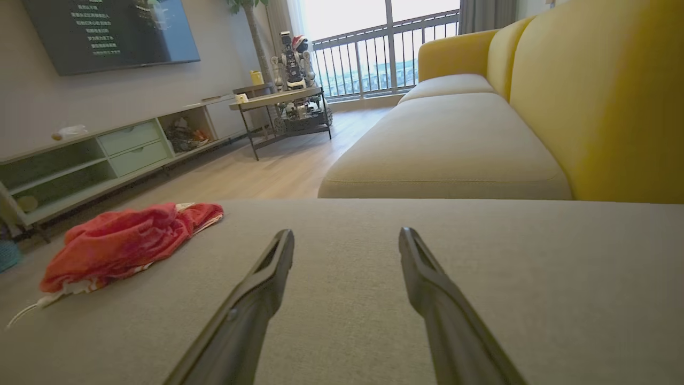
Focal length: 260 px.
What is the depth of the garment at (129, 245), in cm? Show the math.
Real span ≈ 8.7 cm
Edges: (116, 212), (140, 271)
Span in pixels = √((140 − 116)² + (271 − 212)²) = 64 px
Distance from the camera = focal length × real span / span in pixels = 260 × 8.7 / 64 = 35.3 cm
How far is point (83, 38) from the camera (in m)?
1.732
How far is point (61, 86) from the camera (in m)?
1.714
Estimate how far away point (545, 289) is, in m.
0.223
